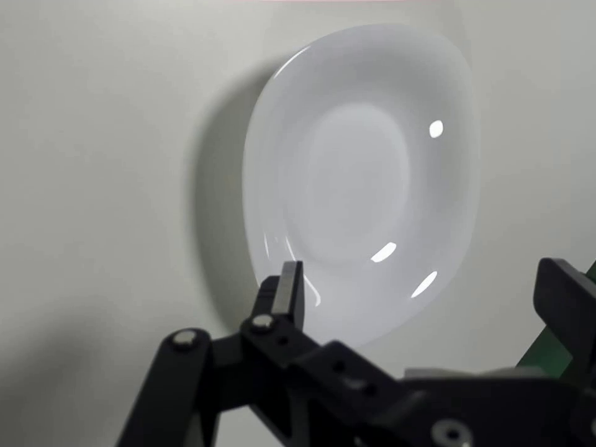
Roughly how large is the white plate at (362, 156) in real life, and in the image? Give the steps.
Physical size ≈ 21.3 cm
Edges: (361, 27), (361, 344)
Size in pixels = 344 - 27 = 317 px
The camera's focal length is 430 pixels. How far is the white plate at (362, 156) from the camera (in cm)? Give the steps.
Distance = focal length * physical size / size in pixels = 430 * 21.3 / 317 = 28.9 cm
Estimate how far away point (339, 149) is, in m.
0.29
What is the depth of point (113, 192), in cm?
21.5
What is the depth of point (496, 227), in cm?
45.3
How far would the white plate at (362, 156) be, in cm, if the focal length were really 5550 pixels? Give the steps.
Distance = focal length * physical size / size in pixels = 5550 * 21.3 / 317 = 372.9 cm
